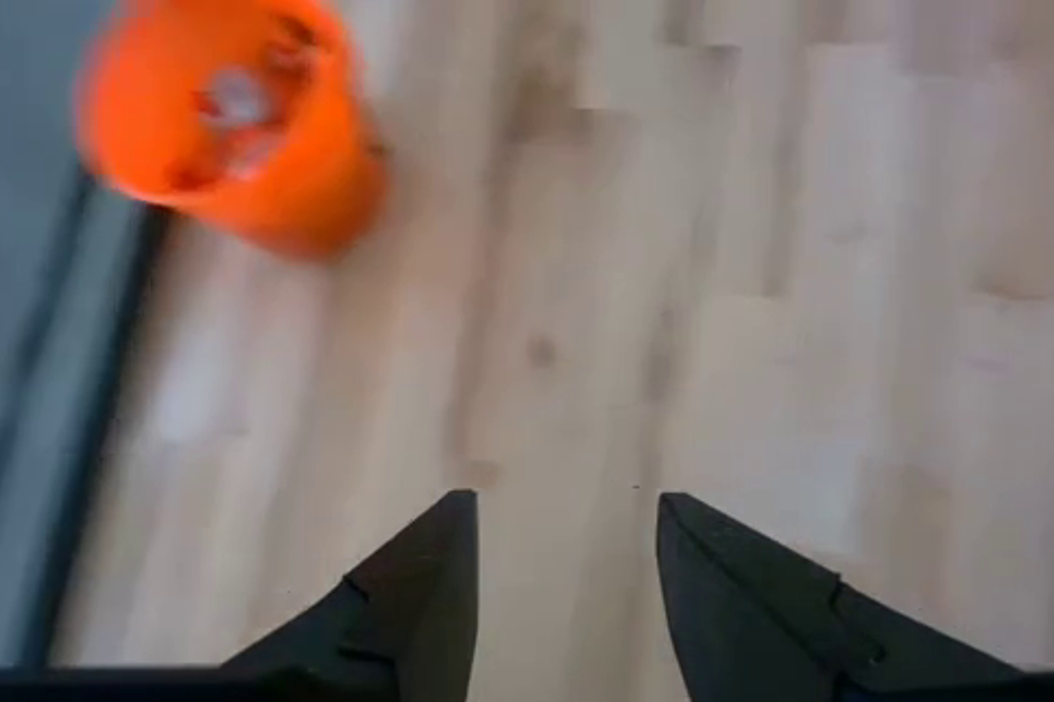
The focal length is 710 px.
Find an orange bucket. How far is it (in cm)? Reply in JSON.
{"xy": [225, 131], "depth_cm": 40.7}
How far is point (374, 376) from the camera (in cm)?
42.8
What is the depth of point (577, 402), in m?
0.394
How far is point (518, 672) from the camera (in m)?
0.371
